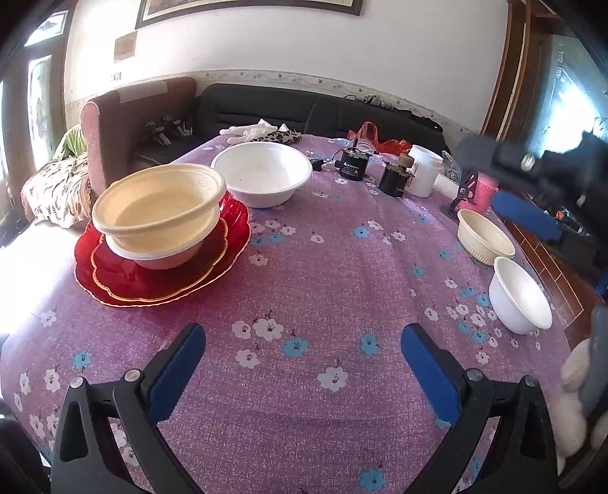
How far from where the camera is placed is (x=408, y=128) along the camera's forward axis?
129.2 centimetres

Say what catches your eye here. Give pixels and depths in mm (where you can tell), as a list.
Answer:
- large white bowl [262,174]: 388 mm
- purple flowered tabletop [323,266]: 278 mm
- ribbed cream bowl [485,235]

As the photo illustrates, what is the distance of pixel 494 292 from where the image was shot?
0.861 ft

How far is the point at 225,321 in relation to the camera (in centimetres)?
20.1

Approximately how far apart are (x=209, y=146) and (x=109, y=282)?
0.437m

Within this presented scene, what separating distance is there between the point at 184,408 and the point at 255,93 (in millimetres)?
1699

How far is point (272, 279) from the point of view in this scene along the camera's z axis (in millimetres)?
249

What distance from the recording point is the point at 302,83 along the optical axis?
1.373 metres

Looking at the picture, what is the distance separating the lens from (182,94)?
48.56 inches

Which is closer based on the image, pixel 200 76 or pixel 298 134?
pixel 298 134

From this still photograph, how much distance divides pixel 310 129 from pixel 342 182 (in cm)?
109.6

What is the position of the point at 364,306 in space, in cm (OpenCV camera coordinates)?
(6.5, 5.5, 24.4)

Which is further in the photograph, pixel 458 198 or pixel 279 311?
pixel 458 198

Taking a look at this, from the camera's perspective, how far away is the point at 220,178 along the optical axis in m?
0.223

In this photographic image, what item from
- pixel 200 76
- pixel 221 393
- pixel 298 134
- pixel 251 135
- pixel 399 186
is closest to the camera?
pixel 221 393

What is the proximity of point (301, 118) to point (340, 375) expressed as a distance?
152.7cm

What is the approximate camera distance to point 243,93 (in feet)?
4.200

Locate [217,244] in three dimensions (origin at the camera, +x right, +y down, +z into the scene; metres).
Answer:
(-0.091, -0.013, 0.235)
